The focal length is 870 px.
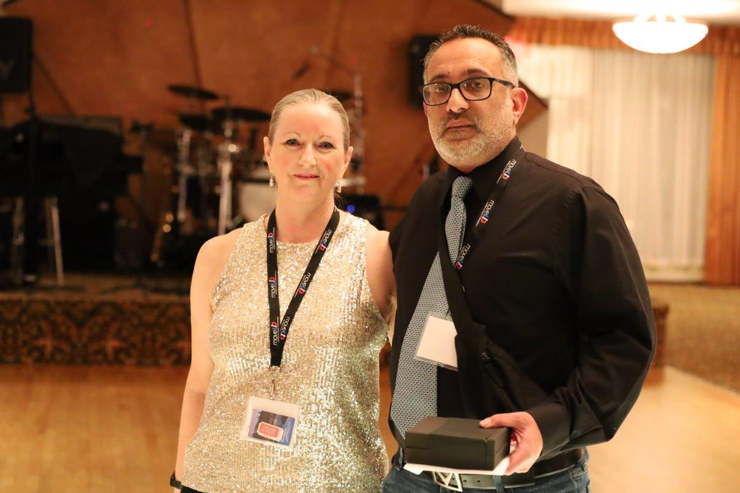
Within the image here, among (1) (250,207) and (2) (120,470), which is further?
(1) (250,207)

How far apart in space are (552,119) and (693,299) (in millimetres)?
2908

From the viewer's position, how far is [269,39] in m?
8.38

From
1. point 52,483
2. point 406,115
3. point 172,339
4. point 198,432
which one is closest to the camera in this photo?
point 198,432

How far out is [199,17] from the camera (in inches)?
324

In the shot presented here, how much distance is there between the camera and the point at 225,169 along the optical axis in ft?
23.3

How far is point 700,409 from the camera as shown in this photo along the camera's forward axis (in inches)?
199

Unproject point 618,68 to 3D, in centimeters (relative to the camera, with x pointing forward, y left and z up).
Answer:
(1118, -321, 230)

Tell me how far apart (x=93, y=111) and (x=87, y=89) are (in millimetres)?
215

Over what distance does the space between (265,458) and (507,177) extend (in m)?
0.74

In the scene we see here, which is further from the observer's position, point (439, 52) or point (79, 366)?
point (79, 366)

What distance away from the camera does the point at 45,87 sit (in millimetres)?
8272

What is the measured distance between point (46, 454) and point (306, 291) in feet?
8.28

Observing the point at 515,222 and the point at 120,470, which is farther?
the point at 120,470

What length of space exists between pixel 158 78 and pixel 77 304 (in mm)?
3475

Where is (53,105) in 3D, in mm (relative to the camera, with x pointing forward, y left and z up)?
(8312, 3033, 1354)

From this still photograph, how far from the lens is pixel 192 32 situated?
8.31 m

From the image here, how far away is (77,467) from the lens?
3.69 m

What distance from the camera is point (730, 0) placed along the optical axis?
29.9 feet

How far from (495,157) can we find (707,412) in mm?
4006

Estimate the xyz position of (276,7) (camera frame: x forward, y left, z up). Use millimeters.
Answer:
(8301, 891, 2288)

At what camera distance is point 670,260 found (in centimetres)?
1154

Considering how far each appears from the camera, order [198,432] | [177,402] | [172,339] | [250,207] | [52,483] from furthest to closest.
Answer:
1. [250,207]
2. [172,339]
3. [177,402]
4. [52,483]
5. [198,432]
